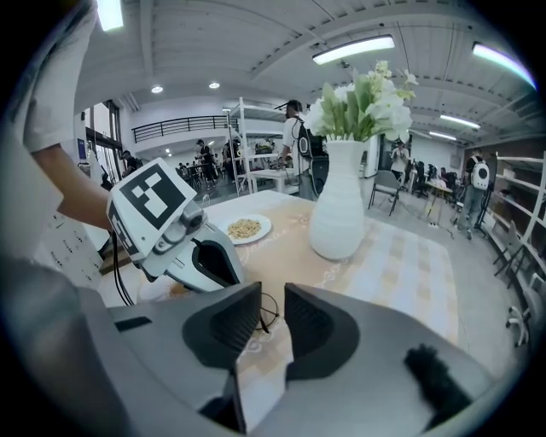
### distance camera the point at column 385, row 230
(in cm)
The point at column 385, row 230 sits about 29.4 cm away.

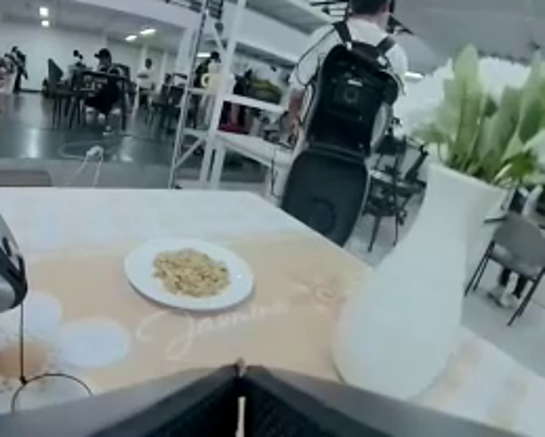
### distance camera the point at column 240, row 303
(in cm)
The point at column 240, row 303 sits about 34.8 cm away.

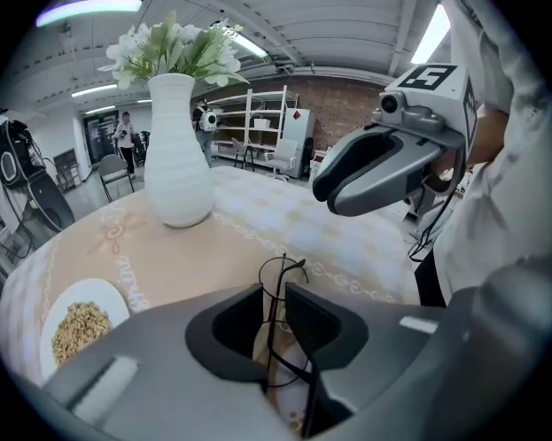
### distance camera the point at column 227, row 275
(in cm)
The point at column 227, row 275 sits about 13.4 cm away.

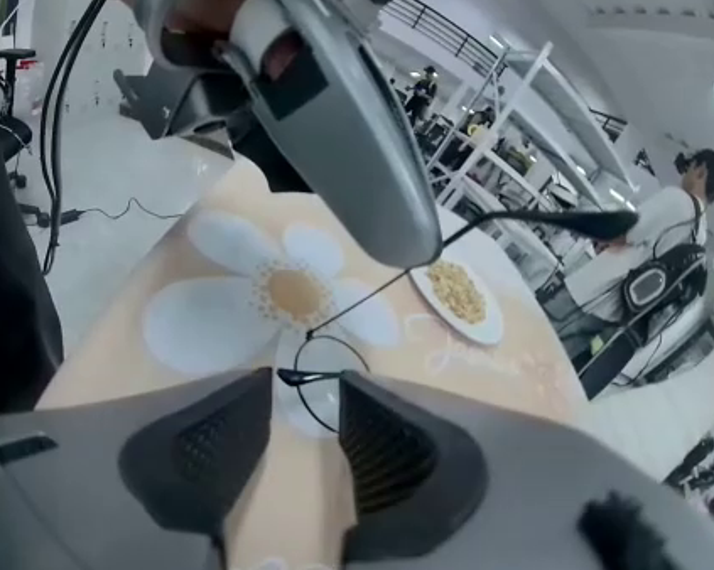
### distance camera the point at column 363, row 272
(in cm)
The point at column 363, row 272 sits about 23.9 cm away.

